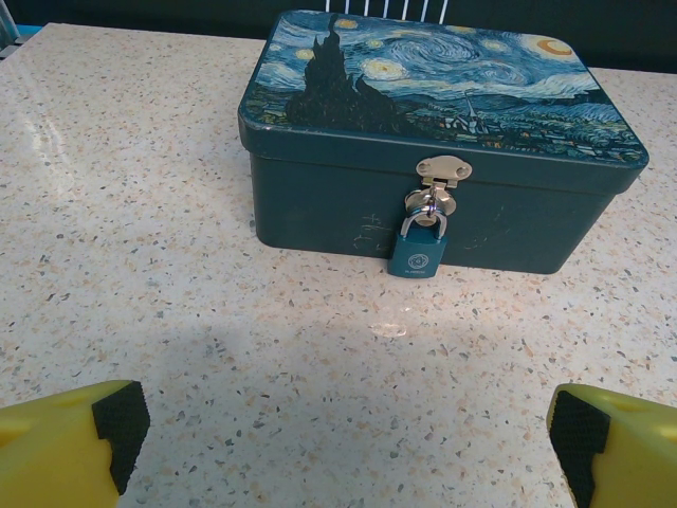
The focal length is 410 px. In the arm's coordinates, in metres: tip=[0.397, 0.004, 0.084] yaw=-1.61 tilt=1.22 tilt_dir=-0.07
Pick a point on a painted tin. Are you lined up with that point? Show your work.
Painted tin: at (353, 97)
Going straight down, the gripper lands at: (324, 488)
Offset right in the picture ≈ 0.004 m
Offset up in the picture ≈ 0.136 m
Picture right, in the arm's axes = (cos(yaw), sin(yaw)) = (cos(-1.61), sin(-1.61)) = (-0.039, -0.999)
Picture up, in the arm's axes = (-sin(yaw), cos(yaw)) = (0.999, -0.039)
Move = offset right · picture right + offset up · picture up = 0.004 · (-0.039, -0.999) + 0.136 · (0.999, -0.039) = (0.136, -0.009) m
New position = tip + move = (0.397, 0.004) + (0.136, -0.009) = (0.533, -0.005) m
Distance to move = √(0.136² + (-0.009)²) = 0.136 m
Lined up (within 0.02 m)? 0.136 ≥ 0.02, so no
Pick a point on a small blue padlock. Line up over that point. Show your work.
Small blue padlock: at (419, 246)
Going straight down, the gripper lands at: (324, 488)
Offset right in the picture ≈ 0.040 m
Offset up in the picture ≈ 0.099 m
Picture right, in the arm's axes = (cos(yaw), sin(yaw)) = (cos(-1.61), sin(-1.61)) = (-0.039, -0.999)
Picture up, in the arm's axes = (-sin(yaw), cos(yaw)) = (0.999, -0.039)
Move = offset right · picture right + offset up · picture up = 0.040 · (-0.039, -0.999) + 0.099 · (0.999, -0.039) = (0.097, -0.044) m
New position = tip + move = (0.397, 0.004) + (0.097, -0.044) = (0.494, -0.040) m
Distance to move = √(0.097² + (-0.044)²) = 0.107 m
Lined up to begin with (within 0.02 m)? 0.107 ≥ 0.02, so no
